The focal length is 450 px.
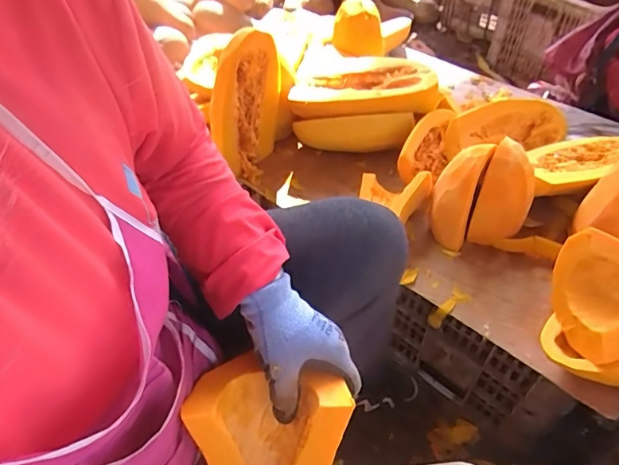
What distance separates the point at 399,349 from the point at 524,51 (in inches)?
42.67

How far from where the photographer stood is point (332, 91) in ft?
2.69

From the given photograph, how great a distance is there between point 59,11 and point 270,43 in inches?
19.73

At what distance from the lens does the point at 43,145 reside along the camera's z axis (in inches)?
9.30

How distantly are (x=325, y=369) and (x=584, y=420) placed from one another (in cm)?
62.3

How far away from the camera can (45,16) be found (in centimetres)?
22.6

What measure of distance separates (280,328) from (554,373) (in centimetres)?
37.7

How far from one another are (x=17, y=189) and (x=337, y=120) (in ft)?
2.14

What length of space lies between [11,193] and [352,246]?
1.085 ft

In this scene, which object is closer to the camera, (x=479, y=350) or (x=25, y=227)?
(x=25, y=227)

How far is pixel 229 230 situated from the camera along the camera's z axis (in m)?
0.42

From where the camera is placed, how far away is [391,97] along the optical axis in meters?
0.77

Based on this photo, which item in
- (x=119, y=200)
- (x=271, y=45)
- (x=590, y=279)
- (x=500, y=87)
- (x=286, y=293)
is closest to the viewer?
(x=119, y=200)

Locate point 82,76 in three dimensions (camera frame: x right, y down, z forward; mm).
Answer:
(-126, -87, 251)

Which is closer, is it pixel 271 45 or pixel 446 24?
pixel 271 45

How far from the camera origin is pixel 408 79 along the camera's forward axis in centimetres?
80.7

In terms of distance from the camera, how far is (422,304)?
0.72 meters

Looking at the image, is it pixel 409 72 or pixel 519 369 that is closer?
pixel 519 369

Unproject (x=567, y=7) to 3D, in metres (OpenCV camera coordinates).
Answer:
(0.680, -0.592, 1.190)

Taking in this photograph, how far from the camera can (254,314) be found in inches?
16.55

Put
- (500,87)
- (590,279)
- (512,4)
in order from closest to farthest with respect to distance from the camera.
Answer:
1. (590,279)
2. (500,87)
3. (512,4)

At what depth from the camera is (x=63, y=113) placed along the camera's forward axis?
24.6cm

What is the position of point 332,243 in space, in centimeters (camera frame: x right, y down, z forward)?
(2.5, 1.2, 49.0)
